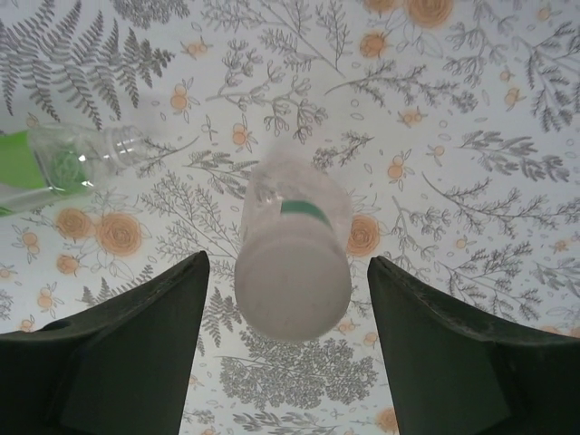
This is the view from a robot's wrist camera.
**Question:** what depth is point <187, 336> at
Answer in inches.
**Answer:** About 4.7 inches from the camera.

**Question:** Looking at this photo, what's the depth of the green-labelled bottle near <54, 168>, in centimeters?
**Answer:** Estimated at 25.1 centimeters.

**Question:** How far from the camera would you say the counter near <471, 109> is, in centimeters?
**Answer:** Somewhere near 30.6 centimeters.

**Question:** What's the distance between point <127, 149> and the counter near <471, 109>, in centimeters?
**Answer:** About 29.1 centimeters apart.

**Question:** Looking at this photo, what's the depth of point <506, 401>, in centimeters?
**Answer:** About 5.8 centimeters.

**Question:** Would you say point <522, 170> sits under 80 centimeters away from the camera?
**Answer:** Yes.

